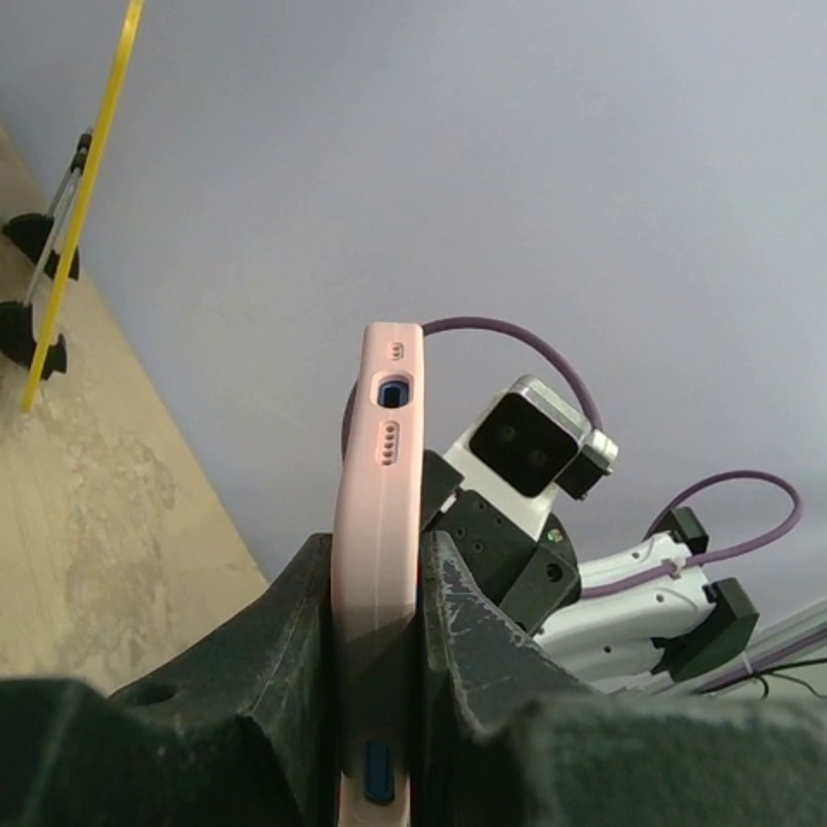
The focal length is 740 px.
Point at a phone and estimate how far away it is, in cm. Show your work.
Pixel: (374, 524)
Edges: (331, 573), (417, 575)
Apparent span = √((417 − 331)² + (575 − 573)²) = 86 px
True span ≈ 1.2 cm
Distance from the camera = focal length × true span / apparent span = 740 × 1.2 / 86 = 10.3 cm
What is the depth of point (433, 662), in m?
0.08
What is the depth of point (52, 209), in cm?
66.1
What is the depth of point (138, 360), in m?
0.78
